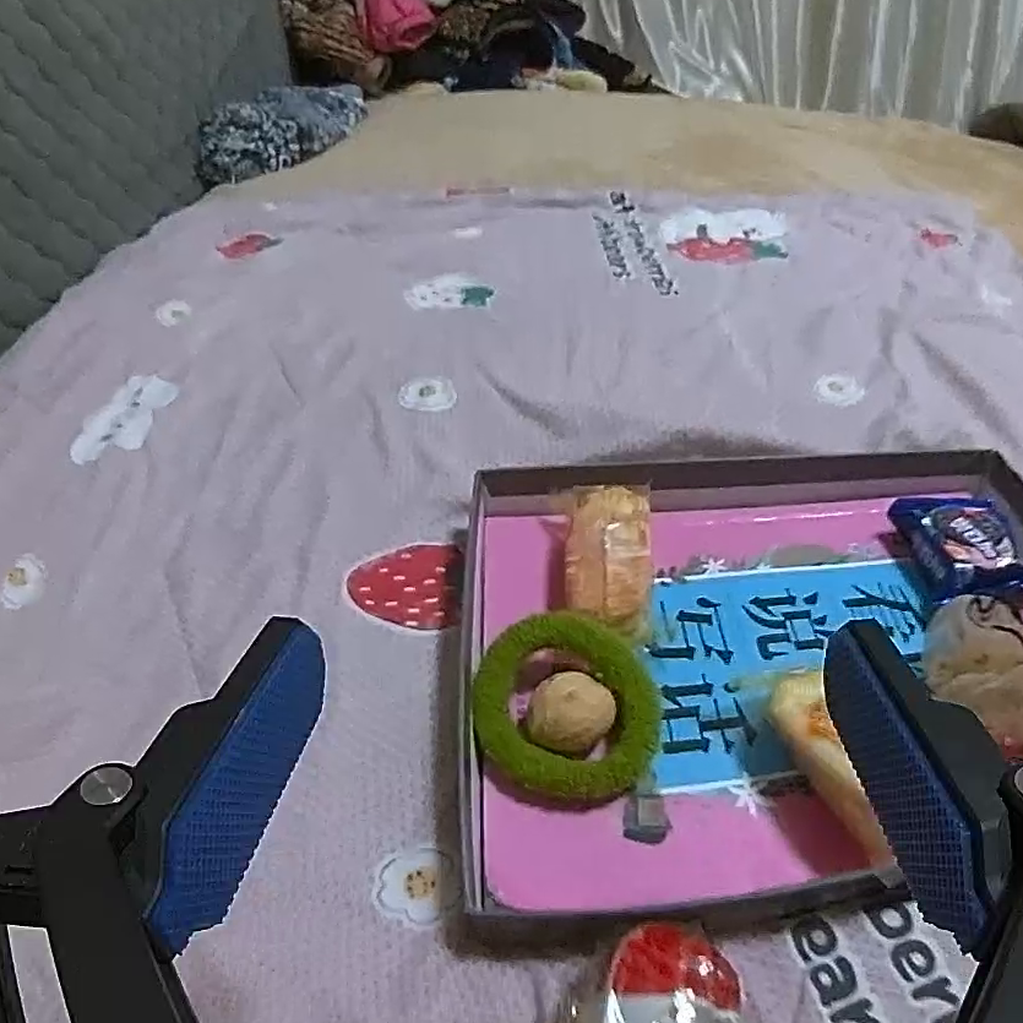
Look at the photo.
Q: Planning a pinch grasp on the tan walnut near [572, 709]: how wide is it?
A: I'd estimate 3.4 cm.
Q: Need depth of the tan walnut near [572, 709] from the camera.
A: Maybe 27.4 cm.
